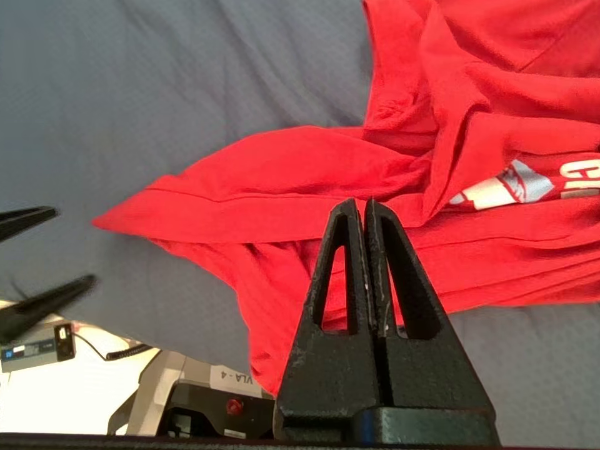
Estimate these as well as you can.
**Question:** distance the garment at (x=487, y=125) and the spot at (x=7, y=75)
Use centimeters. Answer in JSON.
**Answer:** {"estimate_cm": 52.2}

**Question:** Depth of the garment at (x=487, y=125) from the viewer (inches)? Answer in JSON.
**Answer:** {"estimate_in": 9.9}

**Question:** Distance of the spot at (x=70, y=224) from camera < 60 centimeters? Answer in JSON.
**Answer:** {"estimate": true}

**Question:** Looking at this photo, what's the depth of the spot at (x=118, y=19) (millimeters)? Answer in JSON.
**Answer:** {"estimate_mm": 430}

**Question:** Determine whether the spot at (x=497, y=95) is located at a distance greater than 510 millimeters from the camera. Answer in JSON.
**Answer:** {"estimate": false}

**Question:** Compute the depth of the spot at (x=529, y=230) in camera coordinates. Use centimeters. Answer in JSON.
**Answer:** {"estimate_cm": 26.6}

